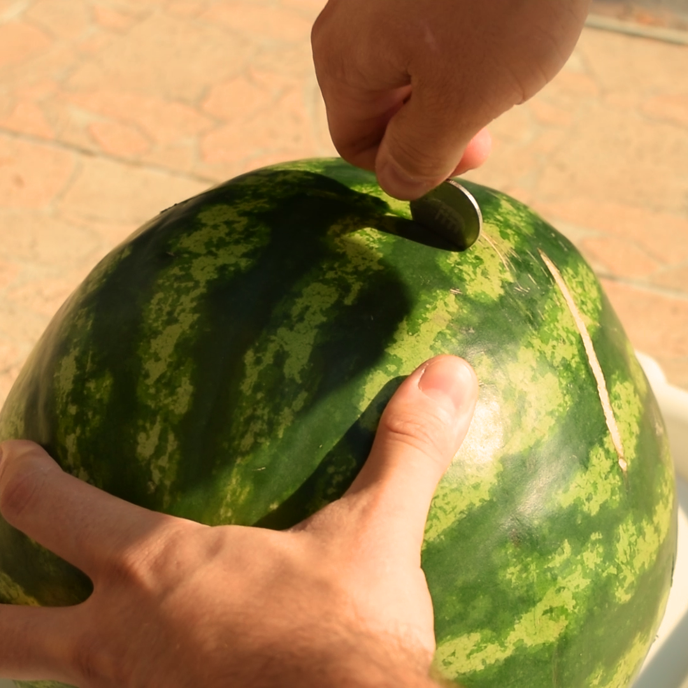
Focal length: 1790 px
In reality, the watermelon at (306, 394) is 9.8 inches wide.
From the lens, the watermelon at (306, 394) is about 26.4 inches away.
